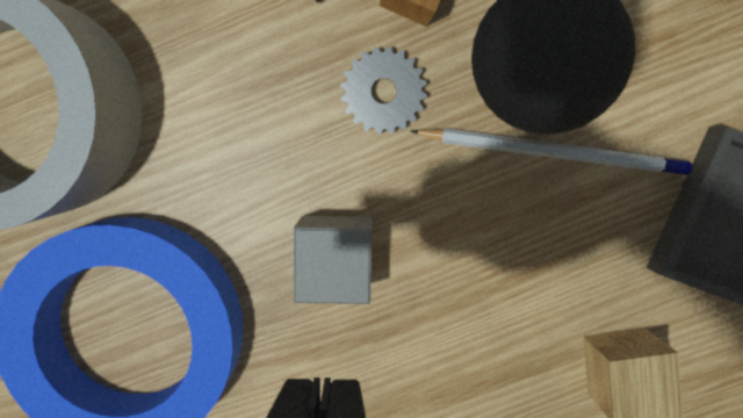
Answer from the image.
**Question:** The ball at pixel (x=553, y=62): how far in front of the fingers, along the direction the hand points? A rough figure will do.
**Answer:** 83 millimeters.

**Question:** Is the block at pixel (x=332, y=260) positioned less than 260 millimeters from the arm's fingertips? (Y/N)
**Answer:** Y.

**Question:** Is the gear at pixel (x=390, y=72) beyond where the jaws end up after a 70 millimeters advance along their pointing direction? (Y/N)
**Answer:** Y.

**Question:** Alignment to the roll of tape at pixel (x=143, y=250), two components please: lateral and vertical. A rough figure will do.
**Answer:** 93 millimeters left, 9 millimeters up.

